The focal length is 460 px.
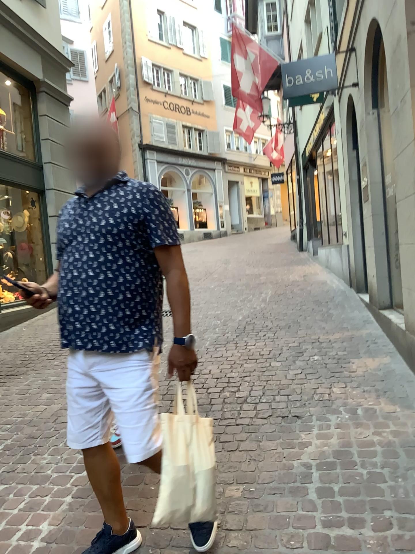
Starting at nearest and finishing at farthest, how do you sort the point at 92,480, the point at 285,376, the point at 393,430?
1. the point at 92,480
2. the point at 393,430
3. the point at 285,376

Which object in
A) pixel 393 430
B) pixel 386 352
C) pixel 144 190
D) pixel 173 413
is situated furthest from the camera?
pixel 386 352

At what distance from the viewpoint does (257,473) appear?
225 centimetres

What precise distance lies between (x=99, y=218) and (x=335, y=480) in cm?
159

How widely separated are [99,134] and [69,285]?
0.57m

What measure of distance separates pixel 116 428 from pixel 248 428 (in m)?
1.17

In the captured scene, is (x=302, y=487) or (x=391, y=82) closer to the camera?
(x=302, y=487)

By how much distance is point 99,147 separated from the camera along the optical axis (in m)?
1.74

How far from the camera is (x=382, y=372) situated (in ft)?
11.2

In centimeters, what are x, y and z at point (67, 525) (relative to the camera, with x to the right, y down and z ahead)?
(-61, 112, 203)

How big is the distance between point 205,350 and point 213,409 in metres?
1.38

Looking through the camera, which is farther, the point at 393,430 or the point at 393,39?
the point at 393,39

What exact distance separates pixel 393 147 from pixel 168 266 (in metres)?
2.37

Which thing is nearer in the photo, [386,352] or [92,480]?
[92,480]

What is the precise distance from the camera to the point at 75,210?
1.77 meters

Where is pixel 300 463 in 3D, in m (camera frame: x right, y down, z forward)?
(0.47, 0.96, 2.30)

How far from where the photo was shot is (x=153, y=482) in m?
2.25

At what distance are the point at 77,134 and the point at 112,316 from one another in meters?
0.72

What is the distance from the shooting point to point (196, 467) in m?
1.50

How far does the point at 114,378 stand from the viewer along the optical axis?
5.53 feet

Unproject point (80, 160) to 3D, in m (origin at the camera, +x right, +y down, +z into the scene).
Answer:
(-0.49, -0.43, 1.77)

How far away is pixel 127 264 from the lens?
1.64m

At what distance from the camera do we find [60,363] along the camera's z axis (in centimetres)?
442
